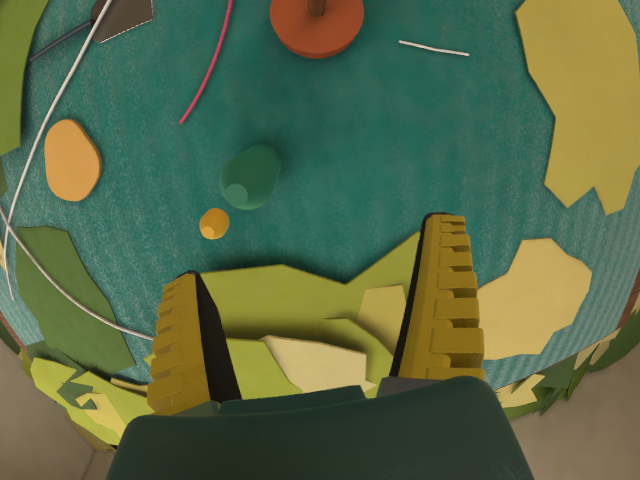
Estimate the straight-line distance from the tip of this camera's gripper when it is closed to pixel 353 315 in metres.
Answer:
0.414

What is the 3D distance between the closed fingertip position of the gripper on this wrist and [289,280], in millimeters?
353

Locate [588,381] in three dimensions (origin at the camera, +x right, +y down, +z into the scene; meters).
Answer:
(2.276, 1.200, 1.581)

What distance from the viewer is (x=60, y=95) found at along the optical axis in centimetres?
33.8

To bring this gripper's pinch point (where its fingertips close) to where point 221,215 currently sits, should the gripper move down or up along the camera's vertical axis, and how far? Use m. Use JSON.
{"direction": "up", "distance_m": 0.032}

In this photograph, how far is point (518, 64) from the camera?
1.127ft

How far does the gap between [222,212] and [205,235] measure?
0.024 metres

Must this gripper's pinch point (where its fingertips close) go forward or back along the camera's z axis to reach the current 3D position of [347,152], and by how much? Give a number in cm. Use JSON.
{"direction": "forward", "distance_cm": 27.6}

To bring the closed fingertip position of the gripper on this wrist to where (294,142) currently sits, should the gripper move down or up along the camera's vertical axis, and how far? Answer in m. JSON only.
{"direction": "up", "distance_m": 0.153}

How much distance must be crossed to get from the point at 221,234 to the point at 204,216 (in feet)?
0.063

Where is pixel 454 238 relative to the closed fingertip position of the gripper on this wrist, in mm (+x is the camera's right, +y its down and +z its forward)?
(53, -14, -38)

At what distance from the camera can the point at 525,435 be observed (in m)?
1.498

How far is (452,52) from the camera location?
1.122 ft

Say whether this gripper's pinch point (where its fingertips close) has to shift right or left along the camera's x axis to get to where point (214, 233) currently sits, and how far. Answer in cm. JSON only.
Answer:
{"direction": "left", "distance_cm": 7.4}

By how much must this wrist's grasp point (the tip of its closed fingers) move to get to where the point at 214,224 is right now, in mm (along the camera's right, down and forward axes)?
(-74, -25, 70)

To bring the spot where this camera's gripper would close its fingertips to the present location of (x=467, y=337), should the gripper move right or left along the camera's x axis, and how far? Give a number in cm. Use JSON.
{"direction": "right", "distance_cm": 3.9}

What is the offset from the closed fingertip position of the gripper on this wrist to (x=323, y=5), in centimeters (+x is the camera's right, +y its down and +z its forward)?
(0.8, -25.8, 10.4)

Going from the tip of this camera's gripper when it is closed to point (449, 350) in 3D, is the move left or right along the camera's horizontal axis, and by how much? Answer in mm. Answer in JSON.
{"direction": "right", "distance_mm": 33}

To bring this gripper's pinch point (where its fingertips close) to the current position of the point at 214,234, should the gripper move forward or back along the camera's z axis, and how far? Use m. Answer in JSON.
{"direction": "forward", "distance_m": 0.071}

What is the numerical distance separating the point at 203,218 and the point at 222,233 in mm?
19
